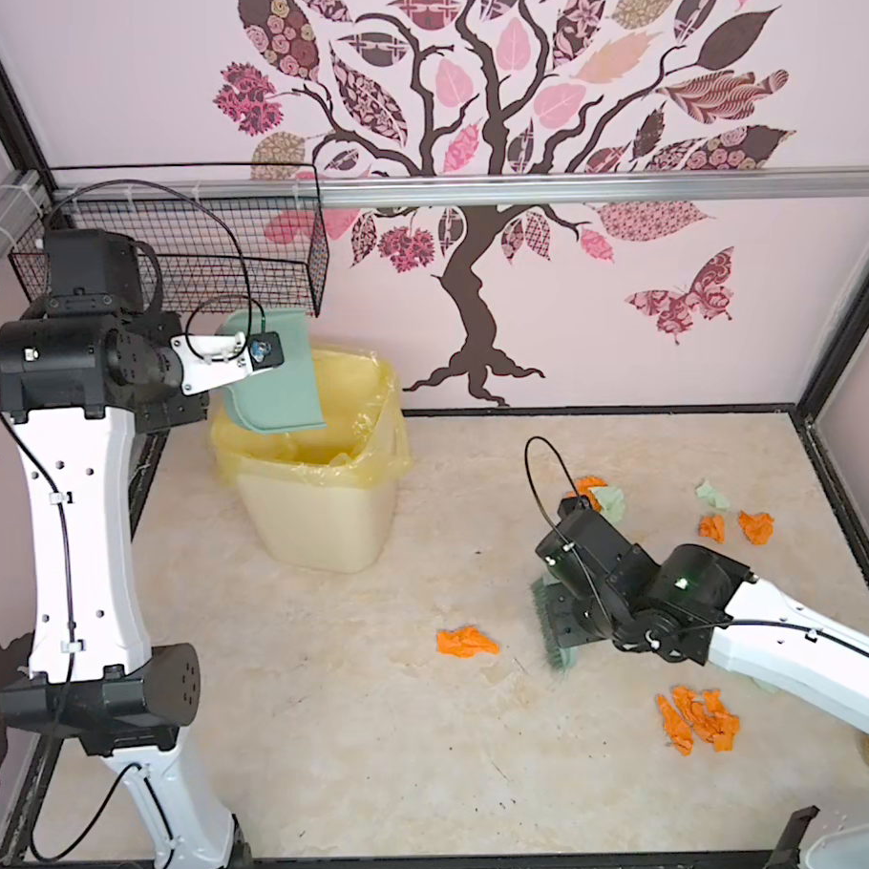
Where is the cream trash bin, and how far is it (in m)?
(307, 521), 0.945 m
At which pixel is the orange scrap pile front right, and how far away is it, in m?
(687, 716), 0.877 m
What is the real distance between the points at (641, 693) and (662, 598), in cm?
44.2
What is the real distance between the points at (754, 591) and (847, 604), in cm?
58.5
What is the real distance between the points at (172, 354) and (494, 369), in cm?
68.4
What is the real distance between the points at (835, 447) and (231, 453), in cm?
102.4
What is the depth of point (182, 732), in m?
0.545
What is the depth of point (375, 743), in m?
0.875
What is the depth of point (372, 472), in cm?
81.8
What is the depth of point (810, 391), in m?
1.232
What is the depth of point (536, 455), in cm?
117.1
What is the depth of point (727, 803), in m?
0.827
